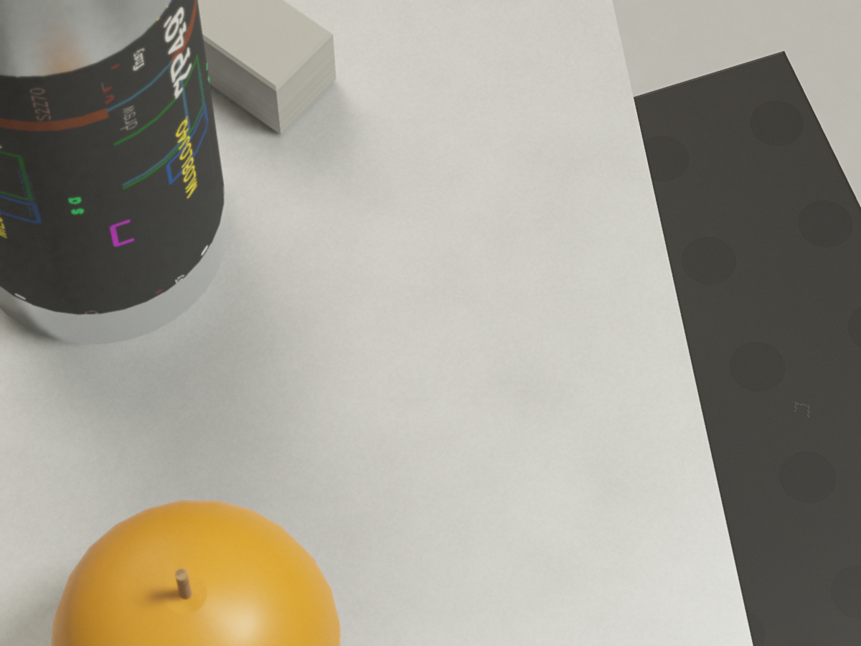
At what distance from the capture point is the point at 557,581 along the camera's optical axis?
63.3cm

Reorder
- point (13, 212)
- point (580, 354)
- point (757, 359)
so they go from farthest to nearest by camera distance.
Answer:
point (757, 359) > point (580, 354) > point (13, 212)

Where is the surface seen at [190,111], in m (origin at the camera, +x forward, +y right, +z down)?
(0.605, -0.051, -0.045)

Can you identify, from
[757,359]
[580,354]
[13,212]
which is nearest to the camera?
[13,212]

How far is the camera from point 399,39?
0.70 m

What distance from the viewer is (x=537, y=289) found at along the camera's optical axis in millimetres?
667

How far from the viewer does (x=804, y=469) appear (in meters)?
0.95

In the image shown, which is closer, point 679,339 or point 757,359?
point 679,339

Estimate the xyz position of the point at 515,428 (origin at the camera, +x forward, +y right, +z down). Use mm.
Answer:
(650, 20, 24)

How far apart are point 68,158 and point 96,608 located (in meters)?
0.09

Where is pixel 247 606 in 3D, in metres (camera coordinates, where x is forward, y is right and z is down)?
(0.572, -0.037, 0.057)

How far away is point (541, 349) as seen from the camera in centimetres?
66.0

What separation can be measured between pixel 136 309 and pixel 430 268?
0.07m

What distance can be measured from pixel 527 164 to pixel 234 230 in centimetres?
7.2

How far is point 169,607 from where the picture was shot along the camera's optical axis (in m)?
0.57

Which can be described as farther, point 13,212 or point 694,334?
point 694,334

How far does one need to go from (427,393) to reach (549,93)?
87 mm

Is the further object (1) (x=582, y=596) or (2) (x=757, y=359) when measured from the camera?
(2) (x=757, y=359)

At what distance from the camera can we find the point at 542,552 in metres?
0.64

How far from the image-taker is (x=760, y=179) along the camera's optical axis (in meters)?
1.01

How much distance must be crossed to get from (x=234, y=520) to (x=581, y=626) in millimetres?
89

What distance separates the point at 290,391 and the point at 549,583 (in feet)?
0.25

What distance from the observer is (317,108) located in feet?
2.27
